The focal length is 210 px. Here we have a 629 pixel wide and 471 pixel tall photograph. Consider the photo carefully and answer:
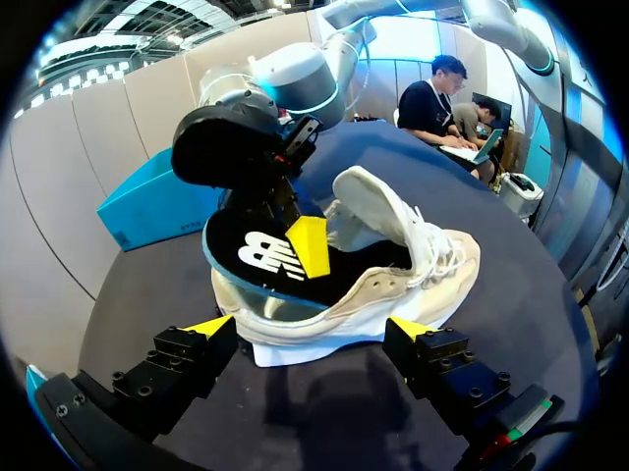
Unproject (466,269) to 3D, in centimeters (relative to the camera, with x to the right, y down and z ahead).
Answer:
(15.7, 2.9, 16.8)

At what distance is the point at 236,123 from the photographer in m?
0.130

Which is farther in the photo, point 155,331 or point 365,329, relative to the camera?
point 155,331

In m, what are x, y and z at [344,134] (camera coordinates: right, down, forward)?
(0.121, -0.400, 0.708)

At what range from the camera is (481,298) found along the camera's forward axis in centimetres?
19.4

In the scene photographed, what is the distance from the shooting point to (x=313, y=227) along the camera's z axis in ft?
0.438

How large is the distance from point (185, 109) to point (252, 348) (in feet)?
9.146

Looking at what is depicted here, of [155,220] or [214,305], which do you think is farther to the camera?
[155,220]

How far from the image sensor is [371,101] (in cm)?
165.6

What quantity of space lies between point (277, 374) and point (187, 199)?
0.326 m

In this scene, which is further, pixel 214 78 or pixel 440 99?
pixel 440 99

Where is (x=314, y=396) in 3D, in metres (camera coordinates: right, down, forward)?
(0.003, 0.149, 0.157)

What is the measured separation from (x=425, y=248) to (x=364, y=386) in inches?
5.47

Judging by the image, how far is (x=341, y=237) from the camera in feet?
0.613

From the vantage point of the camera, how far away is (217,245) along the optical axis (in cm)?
10.1

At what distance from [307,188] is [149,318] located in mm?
389

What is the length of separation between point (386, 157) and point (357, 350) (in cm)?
49.8

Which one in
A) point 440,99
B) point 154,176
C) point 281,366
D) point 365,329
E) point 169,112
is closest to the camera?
point 365,329

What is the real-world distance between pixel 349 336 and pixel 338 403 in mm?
78

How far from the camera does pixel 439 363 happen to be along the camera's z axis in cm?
5.6

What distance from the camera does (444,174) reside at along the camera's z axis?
1.383 feet

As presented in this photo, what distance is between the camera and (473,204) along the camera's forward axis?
1.071ft

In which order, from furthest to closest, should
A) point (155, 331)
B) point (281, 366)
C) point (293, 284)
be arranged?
1. point (155, 331)
2. point (281, 366)
3. point (293, 284)
